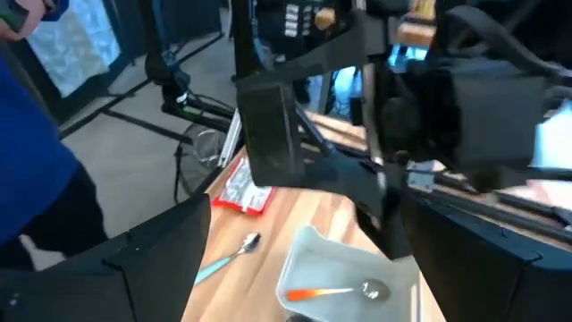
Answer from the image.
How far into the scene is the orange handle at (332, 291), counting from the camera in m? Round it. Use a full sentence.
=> The camera is separated from the orange handle at (332, 291) by 0.47 metres.
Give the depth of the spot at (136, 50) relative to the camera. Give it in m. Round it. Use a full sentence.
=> Measured from the camera, the spot at (136, 50) is 2.67 metres away.
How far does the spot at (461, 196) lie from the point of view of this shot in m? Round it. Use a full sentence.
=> Looking through the camera, the spot at (461, 196) is about 0.63 metres away.
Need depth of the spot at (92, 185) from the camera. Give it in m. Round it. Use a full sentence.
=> The spot at (92, 185) lies at roughly 0.88 metres from the camera.
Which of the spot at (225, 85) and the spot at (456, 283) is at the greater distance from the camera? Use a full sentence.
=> Between the spot at (456, 283) and the spot at (225, 85), the one that lies farther from the camera is the spot at (225, 85).
